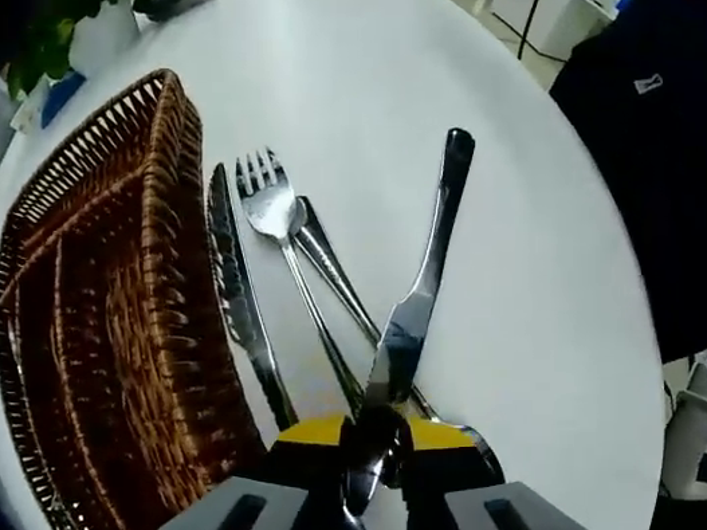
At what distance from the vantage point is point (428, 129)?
163 millimetres

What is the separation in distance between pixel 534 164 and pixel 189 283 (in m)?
0.217

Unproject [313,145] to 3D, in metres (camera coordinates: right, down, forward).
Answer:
(-0.025, -0.072, 0.159)

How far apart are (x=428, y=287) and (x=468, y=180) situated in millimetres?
72

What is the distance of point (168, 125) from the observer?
0.113m

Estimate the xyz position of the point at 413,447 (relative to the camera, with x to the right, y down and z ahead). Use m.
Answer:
(0.018, 0.057, 0.075)

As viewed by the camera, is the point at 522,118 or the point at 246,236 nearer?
the point at 246,236

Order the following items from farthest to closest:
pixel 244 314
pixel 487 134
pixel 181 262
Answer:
pixel 487 134
pixel 244 314
pixel 181 262

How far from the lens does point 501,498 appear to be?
4.3 cm

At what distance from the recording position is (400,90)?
17.3cm

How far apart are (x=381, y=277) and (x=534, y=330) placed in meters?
0.090

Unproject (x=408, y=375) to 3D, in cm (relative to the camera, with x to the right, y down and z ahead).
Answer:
(2.4, 4.9, 11.8)

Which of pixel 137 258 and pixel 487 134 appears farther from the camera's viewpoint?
pixel 487 134

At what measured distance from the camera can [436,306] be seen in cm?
13.3

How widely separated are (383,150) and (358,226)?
51 millimetres

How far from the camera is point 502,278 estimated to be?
13.7 cm

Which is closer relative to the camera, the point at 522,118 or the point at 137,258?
the point at 137,258

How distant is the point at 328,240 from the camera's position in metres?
0.141

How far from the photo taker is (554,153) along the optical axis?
0.533 feet

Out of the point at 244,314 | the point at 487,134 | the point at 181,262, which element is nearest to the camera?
the point at 181,262

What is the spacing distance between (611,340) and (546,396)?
0.068 meters

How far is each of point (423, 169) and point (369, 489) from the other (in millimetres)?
163

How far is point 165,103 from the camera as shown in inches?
4.34
